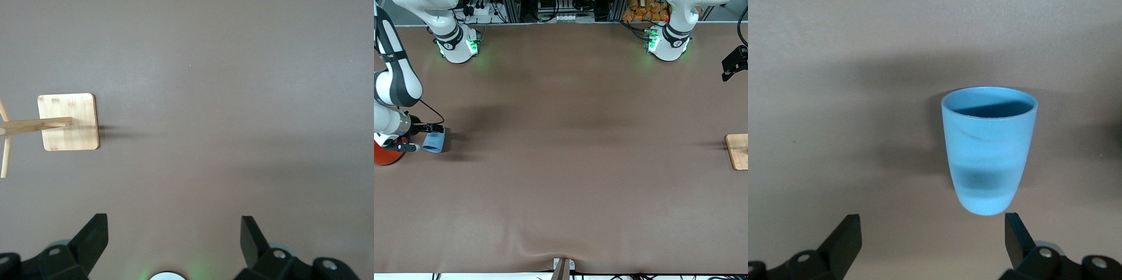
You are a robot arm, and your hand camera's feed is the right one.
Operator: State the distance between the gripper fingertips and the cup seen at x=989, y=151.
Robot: 6.4 centimeters
